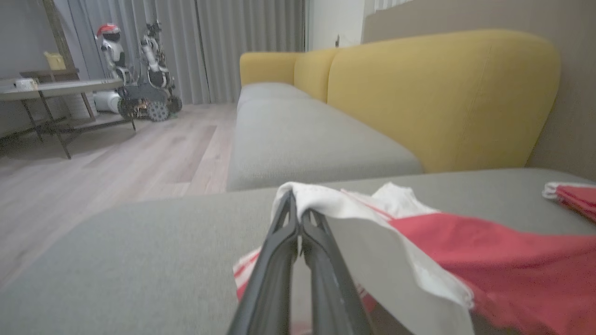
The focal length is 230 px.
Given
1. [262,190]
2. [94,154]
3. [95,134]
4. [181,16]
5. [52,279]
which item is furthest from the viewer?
[181,16]

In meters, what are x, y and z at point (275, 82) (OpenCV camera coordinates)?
(-0.257, -1.126, 2.691)

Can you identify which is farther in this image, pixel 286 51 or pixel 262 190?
pixel 286 51

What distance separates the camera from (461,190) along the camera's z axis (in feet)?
1.35

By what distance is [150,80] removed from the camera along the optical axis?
95.06 inches

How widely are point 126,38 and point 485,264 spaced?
4.11 m

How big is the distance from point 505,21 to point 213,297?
1136mm

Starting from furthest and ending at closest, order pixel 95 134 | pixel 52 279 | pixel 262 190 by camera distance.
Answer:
1. pixel 95 134
2. pixel 262 190
3. pixel 52 279

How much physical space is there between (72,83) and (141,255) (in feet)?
7.02

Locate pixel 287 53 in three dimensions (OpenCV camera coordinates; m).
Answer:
(-0.124, -1.460, 2.666)

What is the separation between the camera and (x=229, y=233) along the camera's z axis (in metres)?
0.31

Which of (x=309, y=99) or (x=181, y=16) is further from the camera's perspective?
(x=181, y=16)

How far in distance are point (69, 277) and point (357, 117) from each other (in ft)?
3.78

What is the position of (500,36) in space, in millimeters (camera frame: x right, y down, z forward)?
(505, -354, 538)

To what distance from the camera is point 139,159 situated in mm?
1512

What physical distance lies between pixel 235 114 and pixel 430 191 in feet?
8.86

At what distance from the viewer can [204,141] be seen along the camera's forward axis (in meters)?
1.86

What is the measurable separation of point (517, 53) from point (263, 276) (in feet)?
2.58

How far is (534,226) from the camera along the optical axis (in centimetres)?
30.9

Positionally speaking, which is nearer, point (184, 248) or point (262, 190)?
point (184, 248)

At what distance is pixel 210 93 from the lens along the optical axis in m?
3.40

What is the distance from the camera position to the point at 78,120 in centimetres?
235.5

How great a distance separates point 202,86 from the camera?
333.7 centimetres
